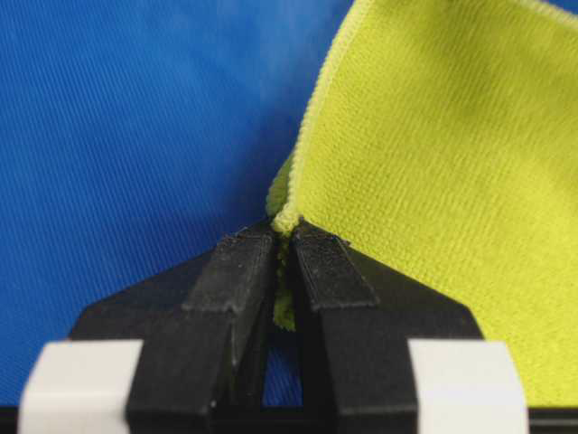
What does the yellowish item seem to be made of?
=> Soft fabric, possibly microfiber.
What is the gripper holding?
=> It is pinching the edge of a yellow-green cloth.
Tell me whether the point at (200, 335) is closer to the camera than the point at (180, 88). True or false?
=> true
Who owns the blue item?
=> Can't tell from the photo.
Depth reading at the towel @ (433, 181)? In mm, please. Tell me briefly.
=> The camera is 176 millimeters from the towel @ (433, 181).
